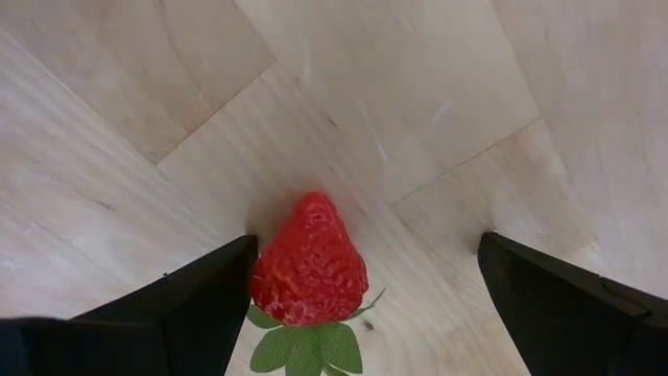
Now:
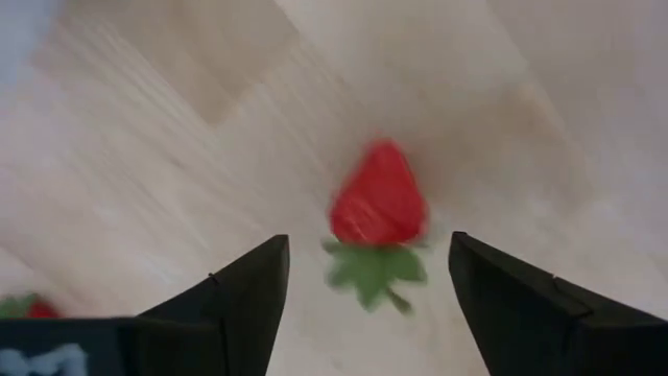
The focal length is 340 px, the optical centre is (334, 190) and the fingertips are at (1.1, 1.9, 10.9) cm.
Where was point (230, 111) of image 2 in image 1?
[177, 144]
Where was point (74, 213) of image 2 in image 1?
out of view
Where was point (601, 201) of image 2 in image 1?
[592, 255]
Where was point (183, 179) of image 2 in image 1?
[114, 224]
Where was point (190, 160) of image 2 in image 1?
[124, 202]
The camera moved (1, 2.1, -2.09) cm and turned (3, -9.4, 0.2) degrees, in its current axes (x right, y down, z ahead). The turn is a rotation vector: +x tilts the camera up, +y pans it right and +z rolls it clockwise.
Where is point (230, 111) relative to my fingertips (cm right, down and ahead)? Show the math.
In image 1: (177, 144)
Lens distortion: small
With the camera's turn undone = (177, 144) rotated by (-3, 9.4, -0.2) degrees = (241, 165)
Parallax in y = 165 − 111 = 54 px
Pixels from centre = 165 − 190 = -25 px
Depth = (focal length × move down − pixels from centre × move ahead) / parallax = (340 × 2.1 − (-25) × (-2.09)) / 54 = (714 − 52.25) / 54 = 661.75 / 54 = 12.3 cm
Right of the camera = (x − centre x) × depth / focal length = (230 − 334) × 12.3 / 340 = -3.8 cm
Down from the camera = (y − centre y) × depth / focal length = (111 − 190) × 12.3 / 340 = -2.9 cm
From the fingertips = (right, down, depth) − fingertips = (-3.8, -2.9, 12.3) − (1.1, 1.9, 10.9) = (-4.9, -4.8, 1.4) cm
Between the fingers? no
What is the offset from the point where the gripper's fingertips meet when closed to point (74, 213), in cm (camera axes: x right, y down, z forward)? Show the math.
In image 1: out of view, so can't triangulate
Estimated depth ≈ 15.6 cm
Right of the camera ≈ -12.1 cm
Down from the camera ≈ 1.1 cm
From the fingertips = (right, down, depth) − fingertips = (-12.1, 1.1, 15.6) − (1.1, 1.9, 10.9) = (-13.2, -0.8, 4.7) cm
Between the fingers? no
